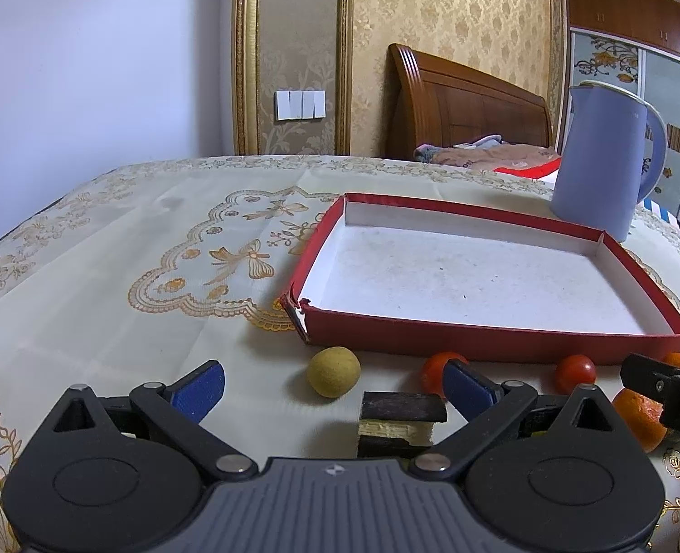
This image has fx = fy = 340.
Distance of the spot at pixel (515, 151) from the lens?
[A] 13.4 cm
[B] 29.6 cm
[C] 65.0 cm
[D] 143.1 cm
[D]
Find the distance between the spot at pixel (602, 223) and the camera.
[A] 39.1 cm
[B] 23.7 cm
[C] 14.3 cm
[A]
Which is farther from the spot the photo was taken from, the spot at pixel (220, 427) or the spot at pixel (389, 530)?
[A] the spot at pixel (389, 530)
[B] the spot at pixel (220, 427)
[B]
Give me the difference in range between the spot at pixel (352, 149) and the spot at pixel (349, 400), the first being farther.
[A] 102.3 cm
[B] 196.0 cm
[A]
